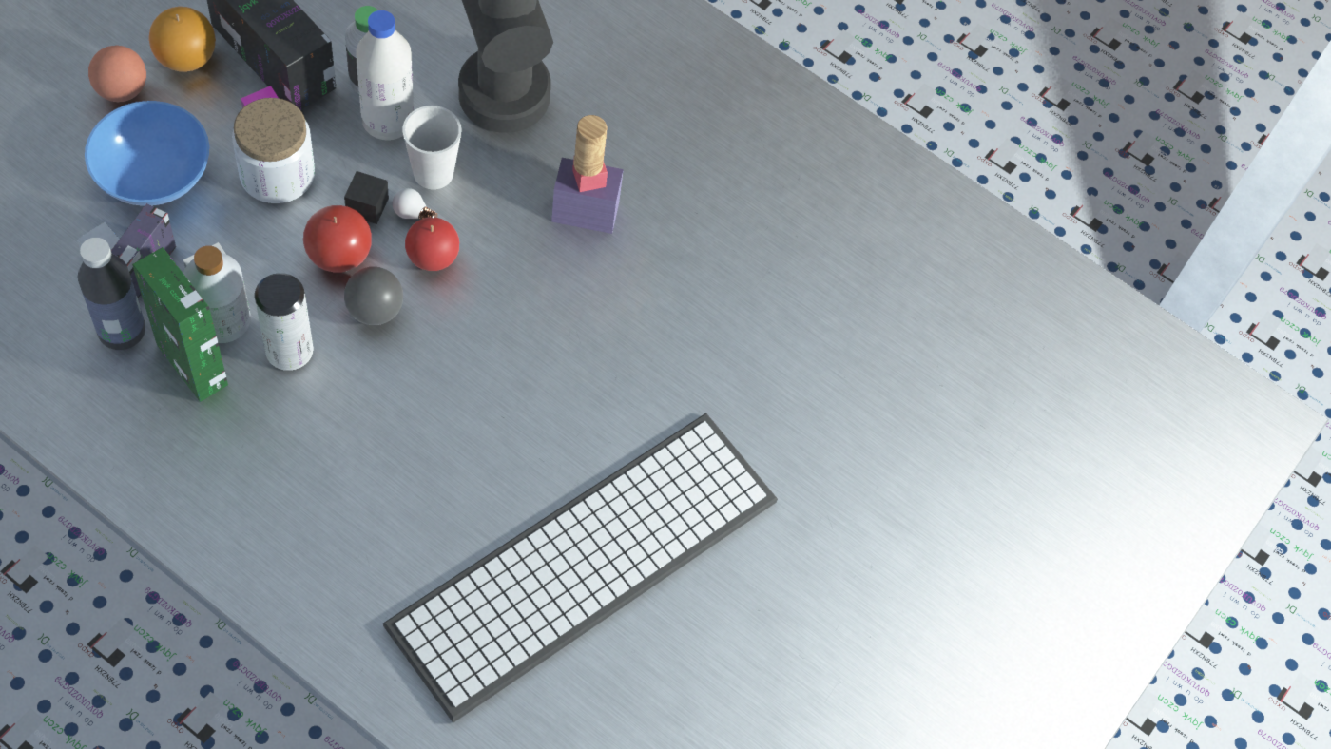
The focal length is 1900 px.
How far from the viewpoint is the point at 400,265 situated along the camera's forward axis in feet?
7.276

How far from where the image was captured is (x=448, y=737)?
196.3cm

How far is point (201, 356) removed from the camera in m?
2.037

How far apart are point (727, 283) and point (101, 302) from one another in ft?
2.331

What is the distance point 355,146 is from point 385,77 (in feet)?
0.436

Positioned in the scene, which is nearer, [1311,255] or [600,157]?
[600,157]

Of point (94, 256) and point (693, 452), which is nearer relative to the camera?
point (94, 256)

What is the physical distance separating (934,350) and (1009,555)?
10.45 inches

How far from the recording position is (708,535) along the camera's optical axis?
6.823 feet

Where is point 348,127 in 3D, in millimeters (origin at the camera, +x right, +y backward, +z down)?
(-384, -2300, -298)

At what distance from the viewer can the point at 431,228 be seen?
2170 millimetres

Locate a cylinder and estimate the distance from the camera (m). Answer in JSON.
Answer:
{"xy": [589, 145], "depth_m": 2.122}

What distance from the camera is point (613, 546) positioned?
2.060 metres

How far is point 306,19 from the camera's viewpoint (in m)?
2.251

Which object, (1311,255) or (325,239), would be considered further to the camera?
(1311,255)

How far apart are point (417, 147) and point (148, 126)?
1.046ft

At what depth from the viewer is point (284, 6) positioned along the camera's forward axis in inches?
88.85

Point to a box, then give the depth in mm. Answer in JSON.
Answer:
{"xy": [181, 323], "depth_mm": 1958}

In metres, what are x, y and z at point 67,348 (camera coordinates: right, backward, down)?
(-0.669, -2.129, -0.029)
